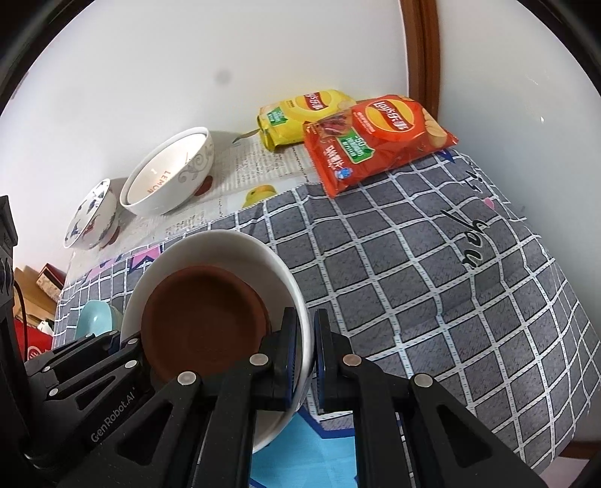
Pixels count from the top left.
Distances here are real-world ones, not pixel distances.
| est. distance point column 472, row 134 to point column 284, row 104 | 369 mm |
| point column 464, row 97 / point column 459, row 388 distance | 483 mm |
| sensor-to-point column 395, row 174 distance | 265 mm |
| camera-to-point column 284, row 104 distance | 323 mm |
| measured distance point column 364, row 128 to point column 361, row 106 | 42 mm |
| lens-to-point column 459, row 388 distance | 137 mm |
